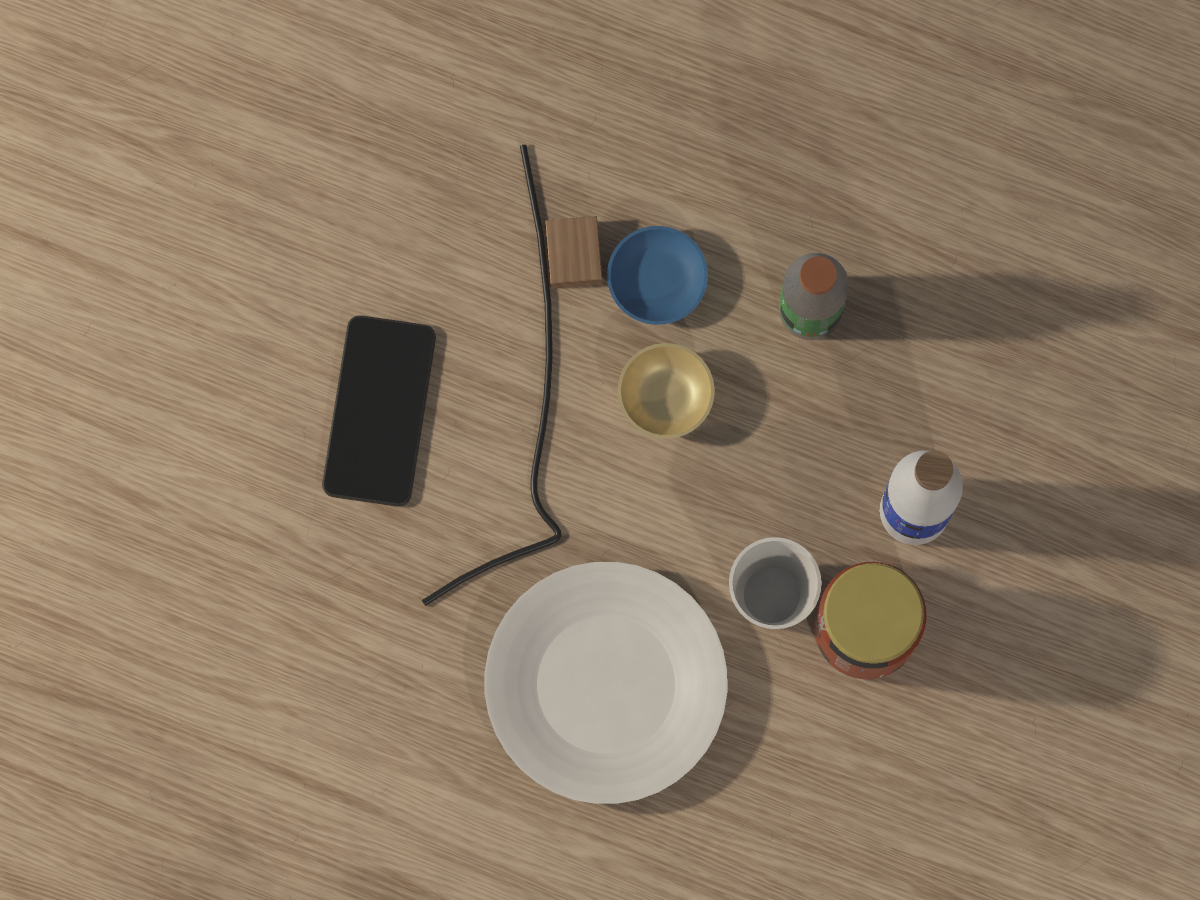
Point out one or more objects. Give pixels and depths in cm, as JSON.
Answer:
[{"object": "block", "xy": [574, 252], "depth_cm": 349.5}]

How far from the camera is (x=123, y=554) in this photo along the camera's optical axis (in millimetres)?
3481

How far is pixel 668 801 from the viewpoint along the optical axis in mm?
3444

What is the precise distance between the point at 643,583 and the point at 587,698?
0.356 feet

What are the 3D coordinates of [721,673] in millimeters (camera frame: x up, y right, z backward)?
(-189, 103, -3438)

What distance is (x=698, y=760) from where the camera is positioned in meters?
3.425

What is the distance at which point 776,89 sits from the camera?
139.40 inches

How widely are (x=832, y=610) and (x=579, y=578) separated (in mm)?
233

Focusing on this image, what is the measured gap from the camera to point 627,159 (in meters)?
3.532

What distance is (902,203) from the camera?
138.74 inches

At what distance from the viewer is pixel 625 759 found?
344.3 cm

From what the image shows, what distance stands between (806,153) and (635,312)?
207 mm

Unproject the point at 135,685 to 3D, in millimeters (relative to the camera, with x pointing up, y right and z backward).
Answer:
(-200, -395, -3463)

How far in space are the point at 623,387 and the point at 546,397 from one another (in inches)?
2.69

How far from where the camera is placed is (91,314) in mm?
3514
